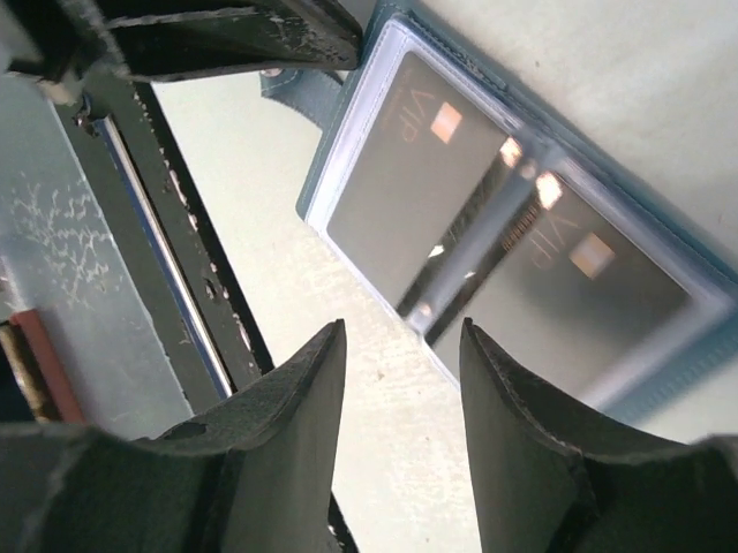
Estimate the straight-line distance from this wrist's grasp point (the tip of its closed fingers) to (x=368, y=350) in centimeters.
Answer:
9.4

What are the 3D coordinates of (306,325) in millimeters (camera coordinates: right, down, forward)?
(-33, 26, 269)

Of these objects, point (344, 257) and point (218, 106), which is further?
point (218, 106)

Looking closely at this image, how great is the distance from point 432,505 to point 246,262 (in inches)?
6.50

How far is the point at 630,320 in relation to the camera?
13.7cm

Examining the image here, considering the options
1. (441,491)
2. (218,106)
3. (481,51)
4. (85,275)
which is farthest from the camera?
(85,275)

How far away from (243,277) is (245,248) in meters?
0.02

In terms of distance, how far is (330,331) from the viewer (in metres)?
0.14

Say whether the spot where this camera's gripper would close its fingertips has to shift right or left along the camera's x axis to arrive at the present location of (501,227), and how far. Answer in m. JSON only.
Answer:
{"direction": "right", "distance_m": 0.033}

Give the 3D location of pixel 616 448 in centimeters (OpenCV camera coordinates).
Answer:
(3.2, 2.2, 6.1)

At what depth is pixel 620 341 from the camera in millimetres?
140

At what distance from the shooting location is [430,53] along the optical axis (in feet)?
0.55

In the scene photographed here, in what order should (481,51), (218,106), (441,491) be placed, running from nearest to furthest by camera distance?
1. (481,51)
2. (441,491)
3. (218,106)

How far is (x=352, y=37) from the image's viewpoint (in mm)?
175

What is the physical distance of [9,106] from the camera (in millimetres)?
464

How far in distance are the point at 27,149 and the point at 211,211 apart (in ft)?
0.94

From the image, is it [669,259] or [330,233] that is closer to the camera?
[669,259]

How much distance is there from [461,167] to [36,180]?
18.13 inches

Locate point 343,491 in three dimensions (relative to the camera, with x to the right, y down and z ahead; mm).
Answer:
(-15, 129, 299)

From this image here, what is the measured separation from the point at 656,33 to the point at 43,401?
2.290 ft

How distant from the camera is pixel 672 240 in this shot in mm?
131

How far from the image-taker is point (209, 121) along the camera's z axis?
27.1cm

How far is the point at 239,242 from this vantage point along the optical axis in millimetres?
288

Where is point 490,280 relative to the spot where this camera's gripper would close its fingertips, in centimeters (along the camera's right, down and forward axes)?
(3.2, -1.6, 1.8)

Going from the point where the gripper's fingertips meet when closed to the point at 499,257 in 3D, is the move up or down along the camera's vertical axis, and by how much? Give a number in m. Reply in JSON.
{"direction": "up", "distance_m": 0.023}

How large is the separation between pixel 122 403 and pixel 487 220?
481 millimetres

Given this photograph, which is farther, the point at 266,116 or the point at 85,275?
the point at 85,275
